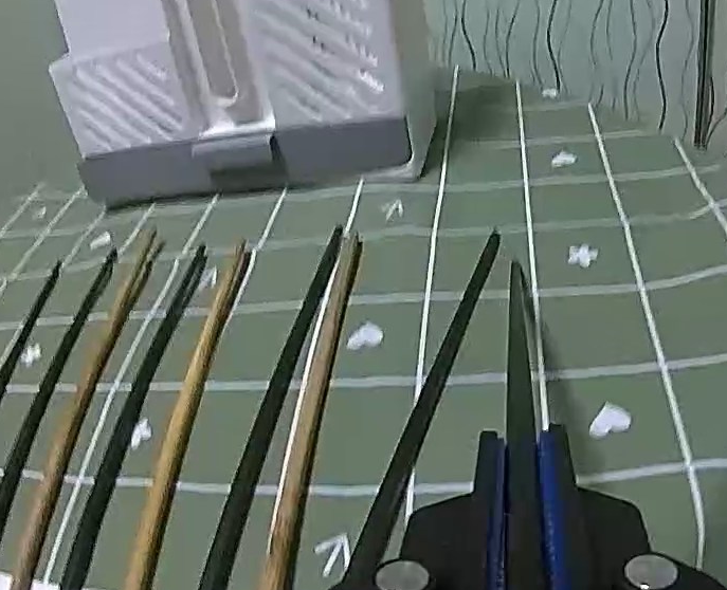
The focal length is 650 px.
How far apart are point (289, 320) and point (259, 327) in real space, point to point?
14 millimeters
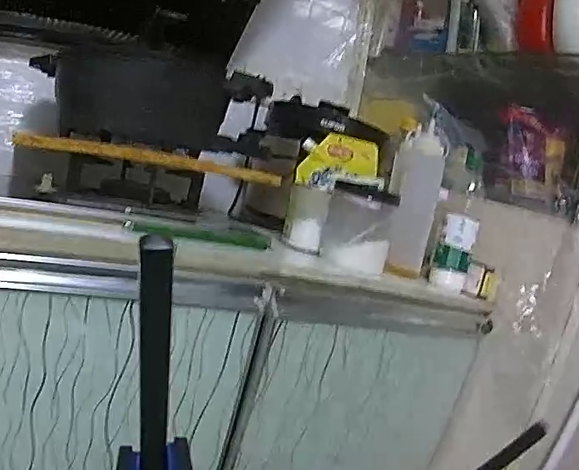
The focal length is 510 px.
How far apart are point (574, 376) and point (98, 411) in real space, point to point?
713 millimeters
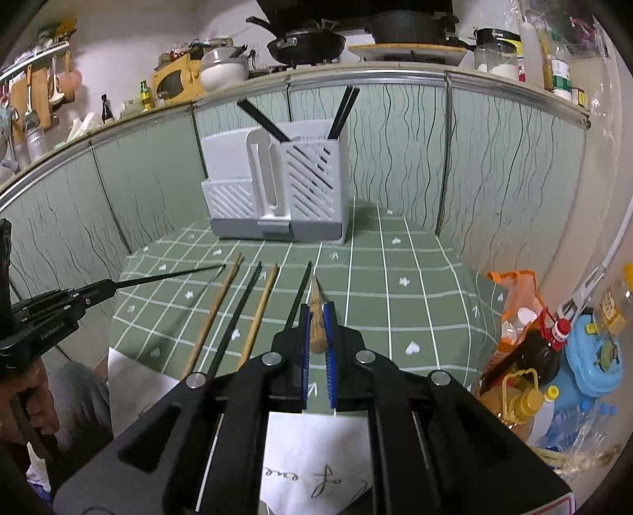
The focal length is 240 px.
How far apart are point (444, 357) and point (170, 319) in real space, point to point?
330 millimeters
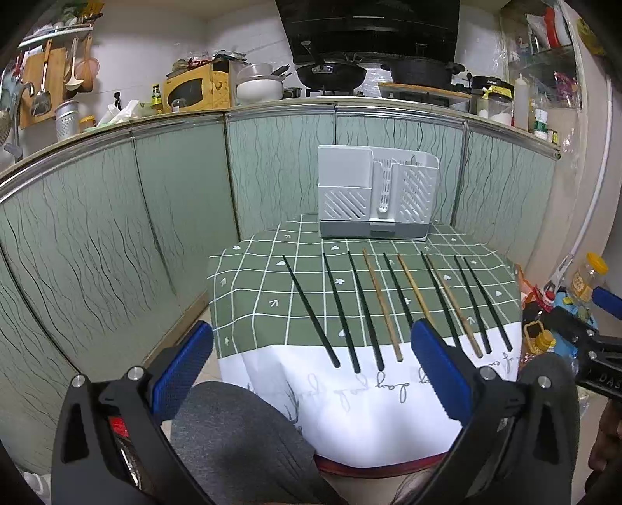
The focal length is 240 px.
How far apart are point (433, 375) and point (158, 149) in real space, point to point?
779 millimeters
